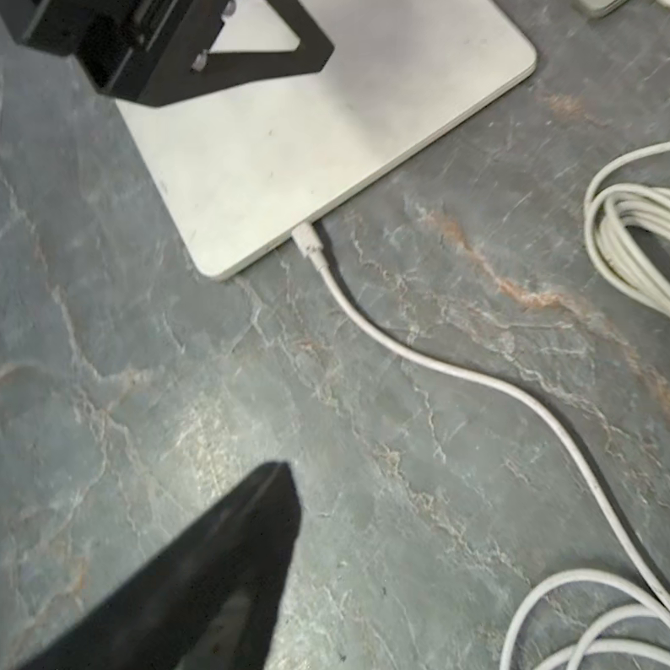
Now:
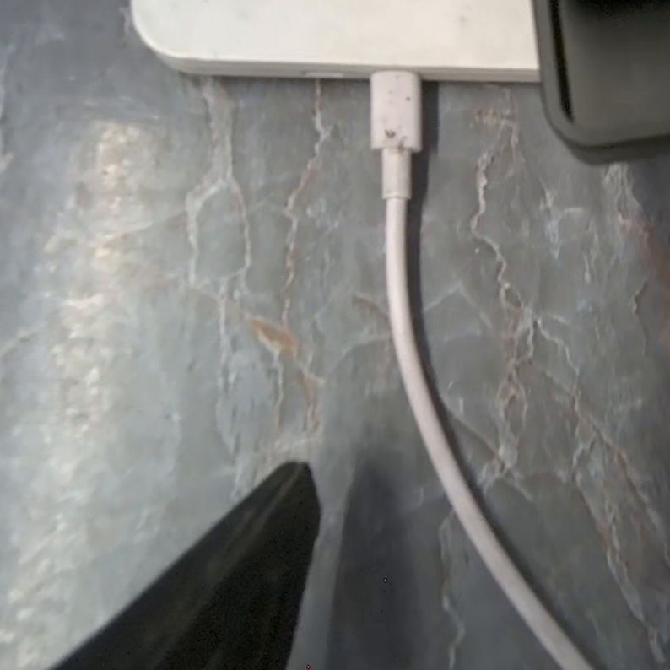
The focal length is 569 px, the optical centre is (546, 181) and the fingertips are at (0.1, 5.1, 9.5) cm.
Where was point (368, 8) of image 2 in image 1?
[276, 211]
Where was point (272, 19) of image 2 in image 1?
[244, 239]
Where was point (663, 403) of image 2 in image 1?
[470, 273]
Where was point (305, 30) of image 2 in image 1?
[258, 234]
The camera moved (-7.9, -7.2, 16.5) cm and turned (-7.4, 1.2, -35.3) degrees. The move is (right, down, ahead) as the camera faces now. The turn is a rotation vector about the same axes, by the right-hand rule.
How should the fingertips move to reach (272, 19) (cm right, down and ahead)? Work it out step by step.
In image 1: (244, 239)
Lens distortion: small, but non-square pixels can throw off triangulation
Depth by eye: about 11.9 cm
Right of the camera: about -5.8 cm
Down from the camera: about -3.2 cm
Offset = (right, down, depth) - fingertips = (-5.8, -3.2, 11.9) - (0.1, 5.1, 9.5) = (-5.9, -8.3, 2.4) cm
Is that point where the fingertips would close? no
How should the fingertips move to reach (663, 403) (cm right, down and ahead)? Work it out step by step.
In image 1: (470, 273)
Lens distortion: small
With the camera's turn undone = (470, 273) rotated by (7.4, -1.2, 35.3) degrees = (442, 140)
Shift in y = 140 - 403 = -263 px
Pixels from centre = 140 - 181 = -41 px
Depth = (focal length * move down - pixels from centre * move ahead) / shift = (569 * (-7.2) - (-41) * 16.5) / (-263) = (-4096.8 - (-676.5)) / (-263) = -3420.3 / (-263) = 13.0 cm
Right of the camera: about 2.7 cm
Down from the camera: about 4.7 cm
Offset = (right, down, depth) - fingertips = (2.7, 4.7, 13.0) - (0.1, 5.1, 9.5) = (2.6, -0.4, 3.5) cm
Is that point where the fingertips would close? no
